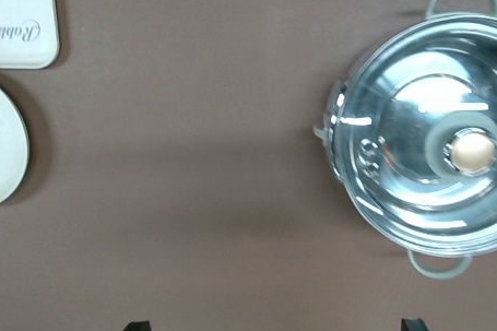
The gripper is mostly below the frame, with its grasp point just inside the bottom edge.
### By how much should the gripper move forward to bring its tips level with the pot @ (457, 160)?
Approx. 216 millimeters

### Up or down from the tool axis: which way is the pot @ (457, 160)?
Up

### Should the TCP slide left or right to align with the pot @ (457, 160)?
Right

